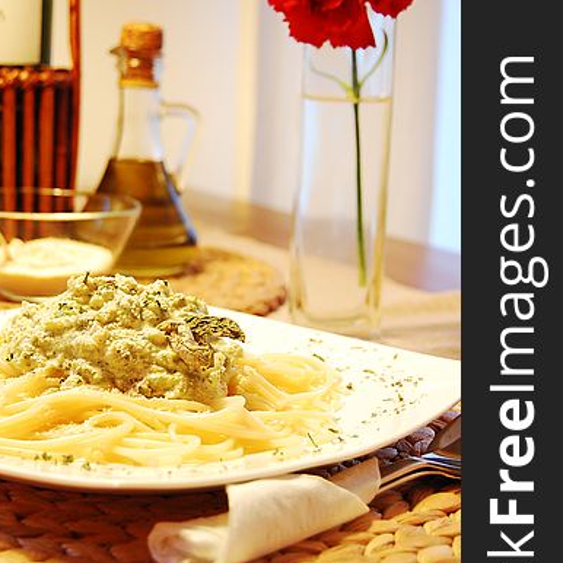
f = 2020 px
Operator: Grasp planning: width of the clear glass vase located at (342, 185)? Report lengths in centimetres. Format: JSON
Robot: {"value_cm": 5.3}
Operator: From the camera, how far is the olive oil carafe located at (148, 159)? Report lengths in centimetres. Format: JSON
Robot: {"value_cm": 137.1}
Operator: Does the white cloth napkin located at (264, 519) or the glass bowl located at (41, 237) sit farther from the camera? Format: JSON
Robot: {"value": "glass bowl"}
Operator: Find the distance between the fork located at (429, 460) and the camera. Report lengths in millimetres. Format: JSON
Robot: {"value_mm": 915}
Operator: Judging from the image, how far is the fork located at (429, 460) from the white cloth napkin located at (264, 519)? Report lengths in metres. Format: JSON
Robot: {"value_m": 0.112}
